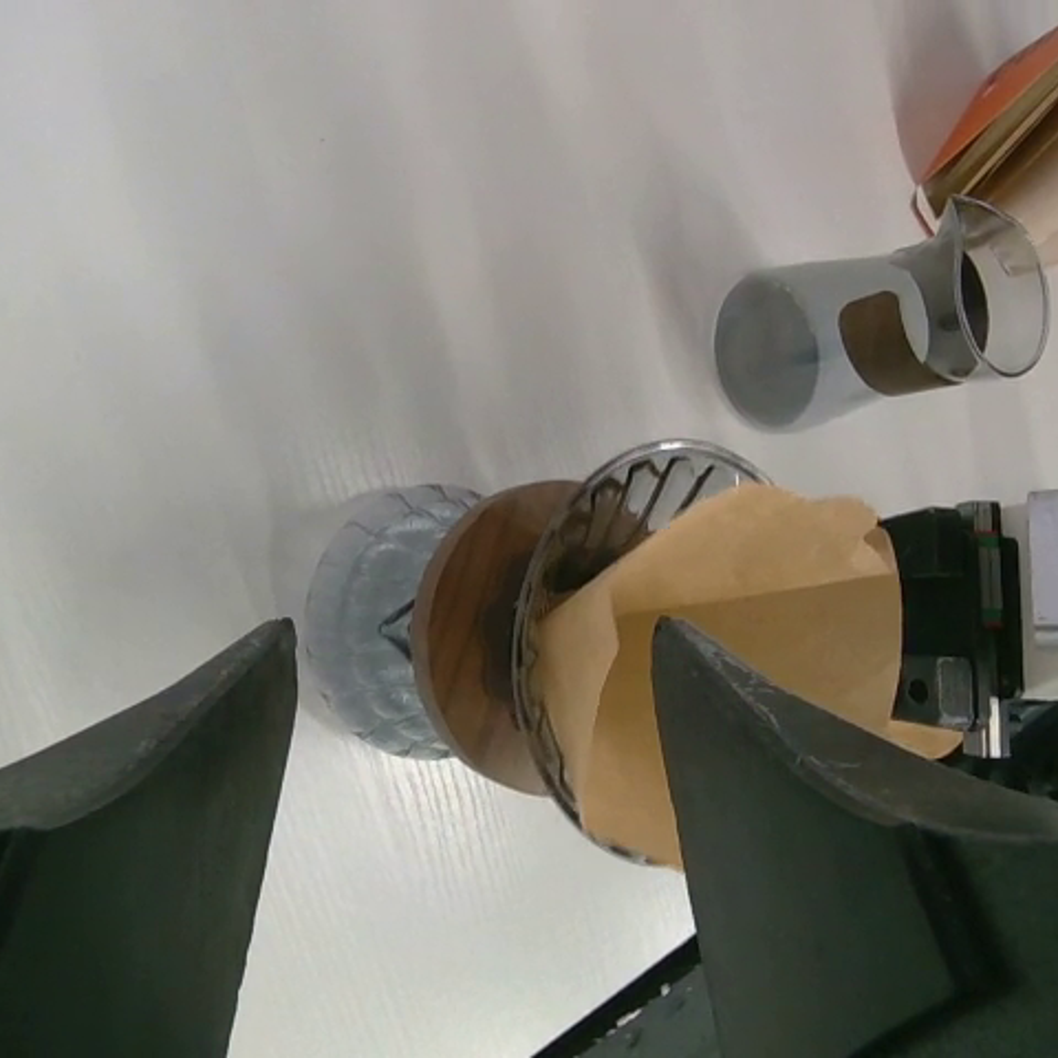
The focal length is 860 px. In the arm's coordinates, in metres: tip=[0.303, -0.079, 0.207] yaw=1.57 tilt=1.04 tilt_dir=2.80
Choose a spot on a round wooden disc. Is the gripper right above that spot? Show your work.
Round wooden disc: at (463, 611)
Spot straight below the gripper: (220, 615)
Offset right in the image ≈ 0.034 m
Offset up in the image ≈ 0.003 m
Image right, in the arm's axes = (cos(yaw), sin(yaw)) = (cos(1.57), sin(1.57)) = (0.001, 1.000)
Image up, in the arm's axes = (-sin(yaw), cos(yaw)) = (-1.000, 0.001)
Move = offset right × image right + offset up × image up = 0.034 × (0.001, 1.000) + 0.003 × (-1.000, 0.001) = (-0.003, 0.034) m
Target = tip + move = (0.303, -0.079) + (-0.003, 0.034) = (0.300, -0.045) m
Length of the move = √((-0.003)² + 0.034²) = 0.034 m
Lined up (within 0.02 m)? 0.034 ≥ 0.02, so no
